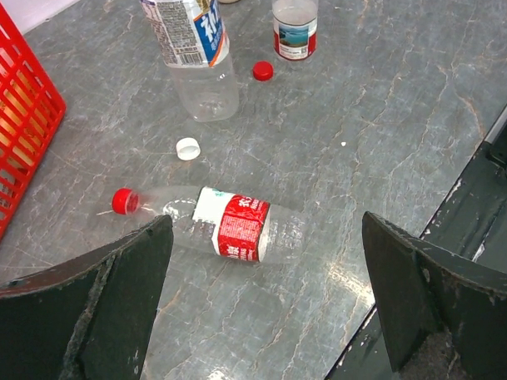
Tell me the sideways offset of the red basket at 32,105 relative to the end effector. (Unit: m) A rough figure will do. Answer in JSON. Count right as positive.
Answer: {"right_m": -0.30}
From this vantage point, how far off is the red basket in m? A rough figure will do. Answer in JSON.
Answer: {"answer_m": 0.41}
Work out how far the red cap at 263,70 is from the camera's viewpoint. (Unit: m) A rough figure will do. Answer in JSON.
Answer: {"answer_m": 0.50}
Estimate how much forward motion is left before the fingertips come level with the white cap at 187,149. (Unit: m) A rough figure will do. Answer in JSON.
Answer: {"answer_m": 0.24}
Need the left-right offset of the white cap at 187,149 wrt the fingertips. (Unit: m) A rough figure will do. Answer in JSON. Use signs: + is right.
Answer: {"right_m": -0.11}
What's the approach-axis offset to the bottle at 180,9 from the fingertips in m? A rough figure will do. Answer in JSON.
Answer: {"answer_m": 0.22}
